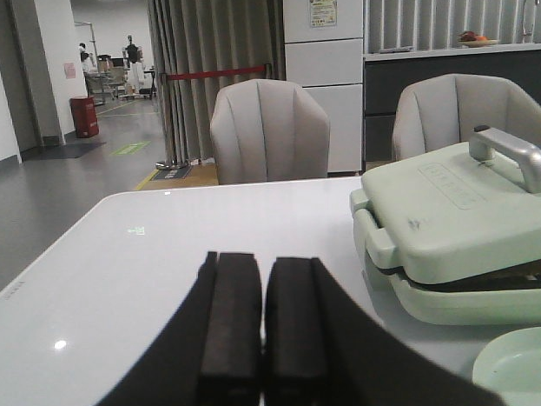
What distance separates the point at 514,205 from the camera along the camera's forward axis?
39.0 centimetres

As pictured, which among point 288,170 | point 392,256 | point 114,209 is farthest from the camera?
point 288,170

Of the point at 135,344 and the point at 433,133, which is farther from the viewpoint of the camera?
the point at 433,133

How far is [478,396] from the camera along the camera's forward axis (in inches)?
2.45

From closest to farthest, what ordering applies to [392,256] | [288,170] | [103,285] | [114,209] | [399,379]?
[399,379] < [392,256] < [103,285] < [114,209] < [288,170]

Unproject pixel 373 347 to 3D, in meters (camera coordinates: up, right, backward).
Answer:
(-0.024, 0.017, -0.073)

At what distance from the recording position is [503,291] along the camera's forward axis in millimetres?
377

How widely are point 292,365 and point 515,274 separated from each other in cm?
37.8

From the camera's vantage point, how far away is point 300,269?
0.347 feet

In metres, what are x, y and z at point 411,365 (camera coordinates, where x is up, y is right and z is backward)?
(-0.026, 0.022, -0.069)

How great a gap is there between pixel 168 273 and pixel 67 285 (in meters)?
0.126

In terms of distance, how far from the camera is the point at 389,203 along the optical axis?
1.559ft

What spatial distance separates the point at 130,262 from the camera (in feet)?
1.991

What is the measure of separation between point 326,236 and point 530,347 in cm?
31.3

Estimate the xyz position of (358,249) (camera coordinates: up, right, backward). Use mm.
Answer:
(-55, 105, -513)

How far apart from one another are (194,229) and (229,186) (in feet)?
0.761

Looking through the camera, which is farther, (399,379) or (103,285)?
(103,285)

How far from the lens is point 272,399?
7.9 centimetres

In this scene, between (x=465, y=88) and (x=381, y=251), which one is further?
(x=465, y=88)

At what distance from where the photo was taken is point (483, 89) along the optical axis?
1.343 meters

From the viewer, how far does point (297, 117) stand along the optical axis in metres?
1.728

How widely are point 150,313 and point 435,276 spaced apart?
30.3cm

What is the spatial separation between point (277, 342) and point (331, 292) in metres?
0.017
